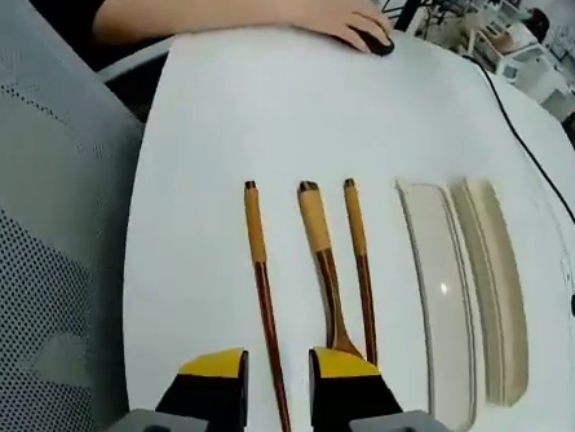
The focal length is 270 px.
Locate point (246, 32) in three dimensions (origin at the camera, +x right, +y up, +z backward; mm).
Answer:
(-49, 234, -290)

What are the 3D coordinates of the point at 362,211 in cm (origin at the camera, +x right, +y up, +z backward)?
(6.0, 0.4, -21.4)

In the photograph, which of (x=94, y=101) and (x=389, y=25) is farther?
(x=389, y=25)

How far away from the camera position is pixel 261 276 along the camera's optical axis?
0.175 m

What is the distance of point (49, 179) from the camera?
0.438ft

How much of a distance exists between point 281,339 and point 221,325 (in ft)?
0.129

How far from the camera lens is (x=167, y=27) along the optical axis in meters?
0.264

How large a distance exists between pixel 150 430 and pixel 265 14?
1.326ft

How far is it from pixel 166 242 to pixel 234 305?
0.063 m

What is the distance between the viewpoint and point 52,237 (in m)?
0.134

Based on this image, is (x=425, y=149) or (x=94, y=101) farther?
(x=425, y=149)

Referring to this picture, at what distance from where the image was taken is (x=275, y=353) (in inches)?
6.21

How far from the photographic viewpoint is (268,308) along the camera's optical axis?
0.168 meters

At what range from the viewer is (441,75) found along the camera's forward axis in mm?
355

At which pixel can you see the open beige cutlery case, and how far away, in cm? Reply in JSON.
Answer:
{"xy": [442, 302], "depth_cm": 19.7}

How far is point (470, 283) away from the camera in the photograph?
8.25 inches

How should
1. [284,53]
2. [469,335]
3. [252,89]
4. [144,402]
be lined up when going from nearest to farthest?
[144,402]
[469,335]
[252,89]
[284,53]

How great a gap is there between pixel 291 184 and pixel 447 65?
1.408 ft
